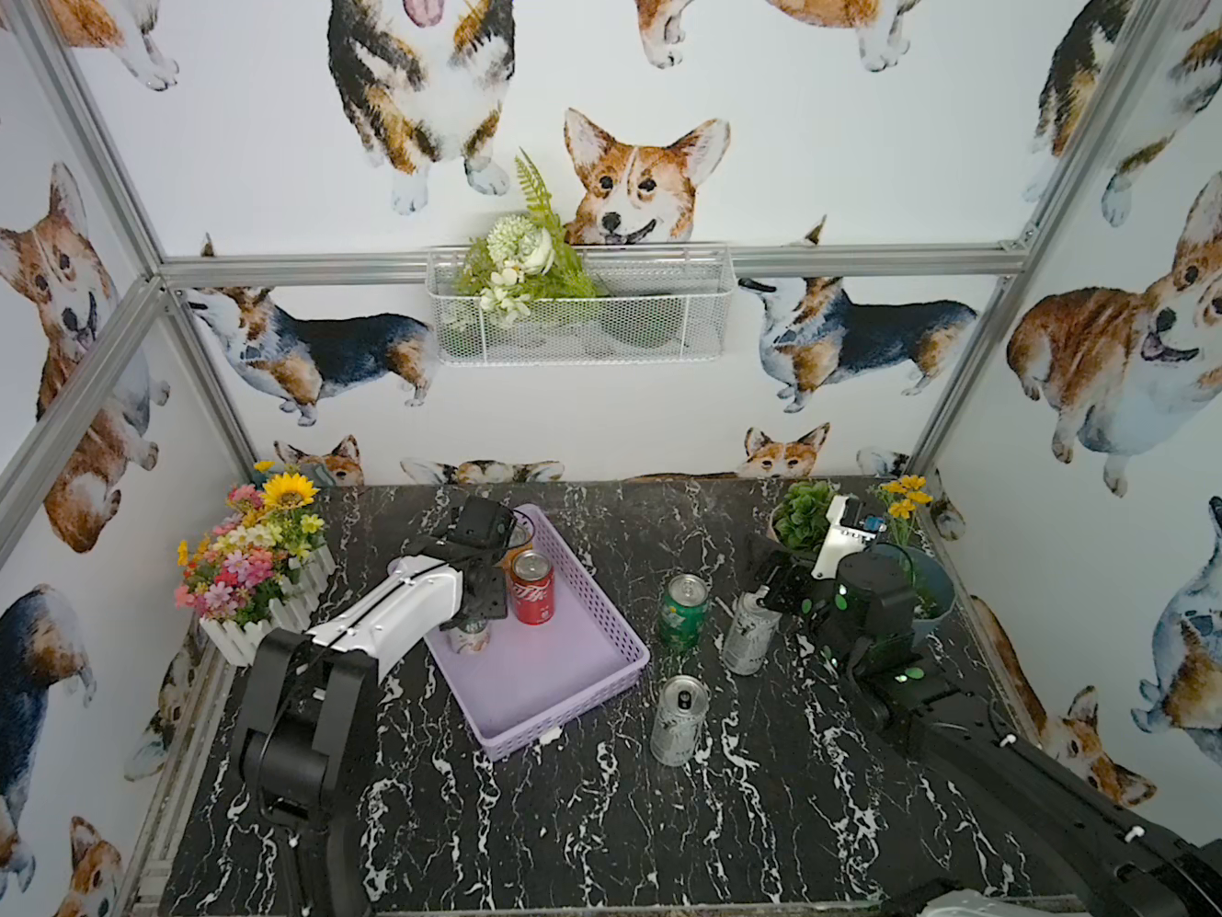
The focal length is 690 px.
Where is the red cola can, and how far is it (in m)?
(533, 571), 0.975 m
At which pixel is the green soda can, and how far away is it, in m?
(682, 615), 0.955 m
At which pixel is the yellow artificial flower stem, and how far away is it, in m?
(902, 495), 0.964 m
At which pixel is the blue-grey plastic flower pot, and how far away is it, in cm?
(934, 590), 96.8 cm
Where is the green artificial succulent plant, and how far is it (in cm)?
(803, 517), 99.8 cm
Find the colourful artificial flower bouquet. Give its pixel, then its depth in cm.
(235, 573), 89.3 cm
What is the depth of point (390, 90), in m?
0.804
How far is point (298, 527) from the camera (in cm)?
95.2
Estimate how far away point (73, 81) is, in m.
0.759
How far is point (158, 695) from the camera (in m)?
0.954
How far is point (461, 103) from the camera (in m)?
0.812
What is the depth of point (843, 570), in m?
0.631
